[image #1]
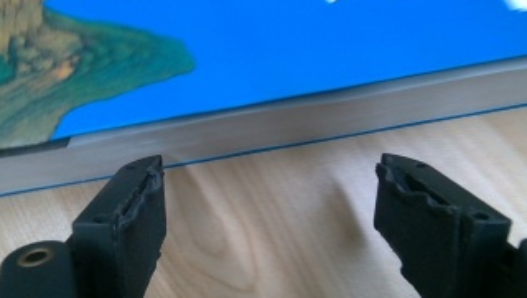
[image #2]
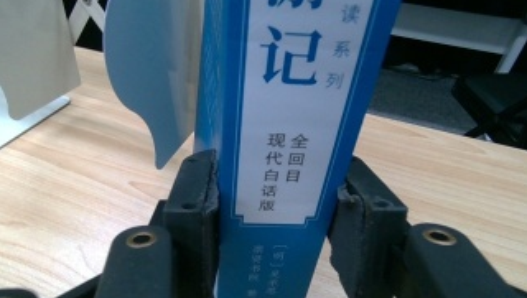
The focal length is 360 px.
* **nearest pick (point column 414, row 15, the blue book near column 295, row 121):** blue book near column 295, row 121
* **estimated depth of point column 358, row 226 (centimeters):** 8
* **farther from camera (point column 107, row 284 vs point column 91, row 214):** point column 91, row 214
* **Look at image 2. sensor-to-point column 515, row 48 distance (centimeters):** 158
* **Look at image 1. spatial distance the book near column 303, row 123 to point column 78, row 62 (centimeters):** 6
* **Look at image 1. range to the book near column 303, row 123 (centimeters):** 10
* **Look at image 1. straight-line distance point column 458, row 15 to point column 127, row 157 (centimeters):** 9
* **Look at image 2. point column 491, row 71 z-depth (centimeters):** 180
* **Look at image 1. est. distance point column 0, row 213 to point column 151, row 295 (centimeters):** 5
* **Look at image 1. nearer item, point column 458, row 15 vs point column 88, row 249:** point column 88, row 249
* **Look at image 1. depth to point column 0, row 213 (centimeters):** 10
